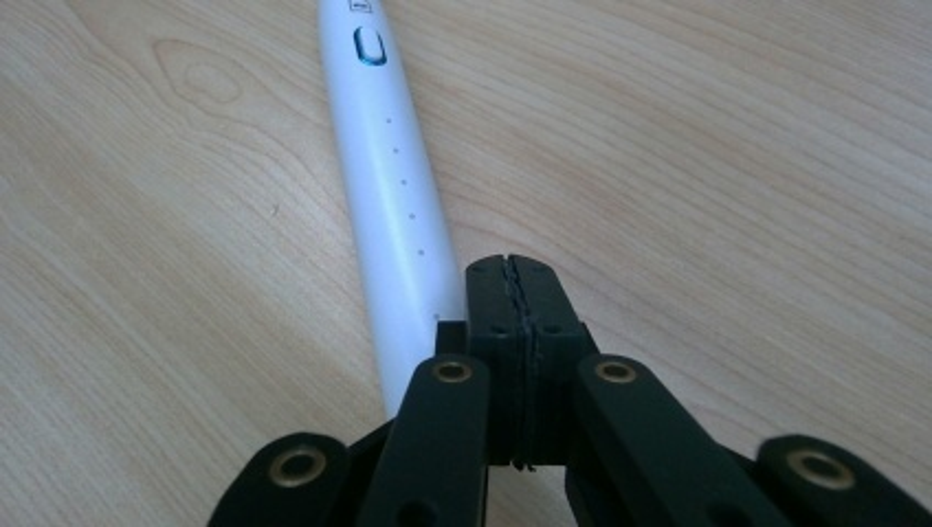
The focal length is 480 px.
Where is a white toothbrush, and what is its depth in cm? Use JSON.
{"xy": [412, 279], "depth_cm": 10.2}
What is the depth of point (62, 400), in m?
0.128
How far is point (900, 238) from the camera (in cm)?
13.5
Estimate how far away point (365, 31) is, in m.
0.154
